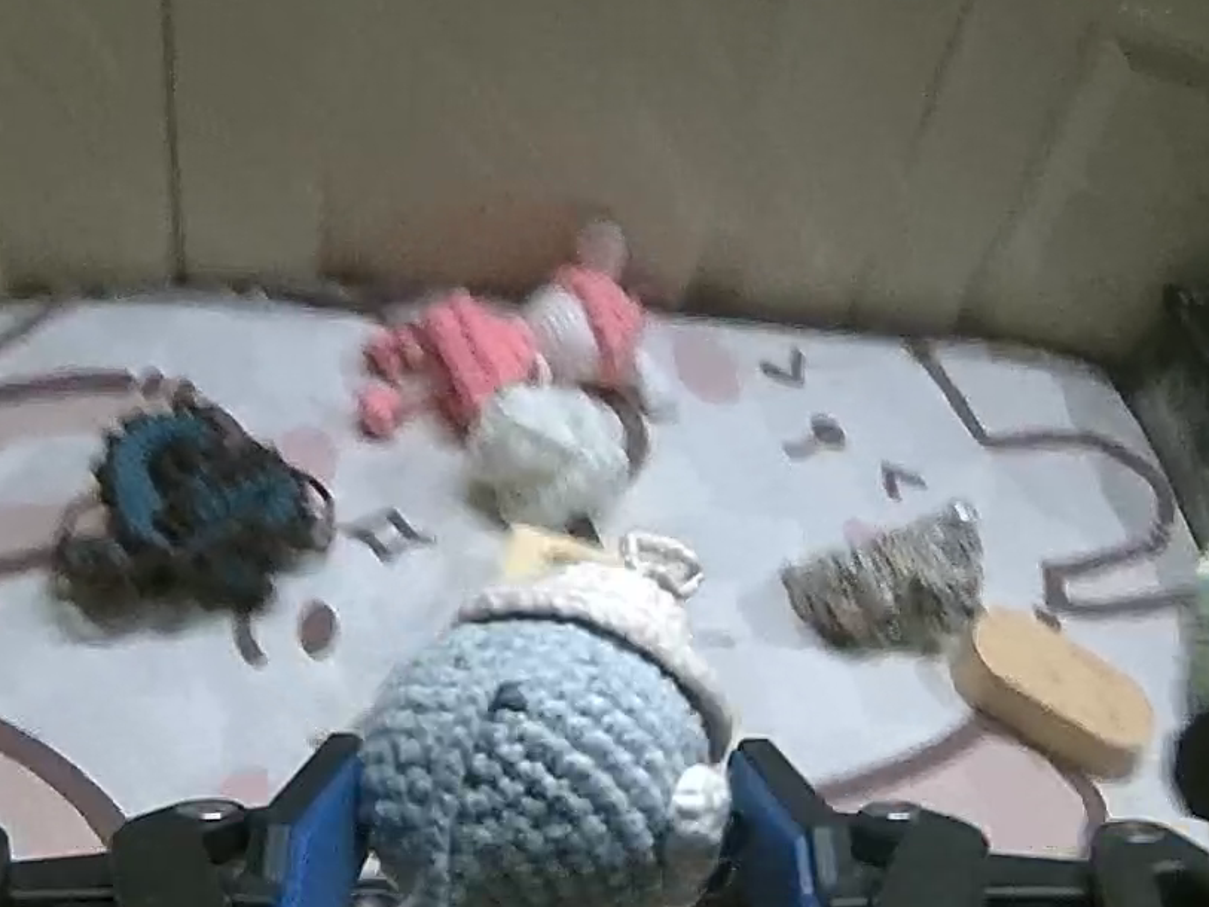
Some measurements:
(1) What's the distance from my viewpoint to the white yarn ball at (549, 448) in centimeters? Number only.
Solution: 43.0
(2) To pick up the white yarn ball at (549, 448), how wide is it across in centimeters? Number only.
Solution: 6.4
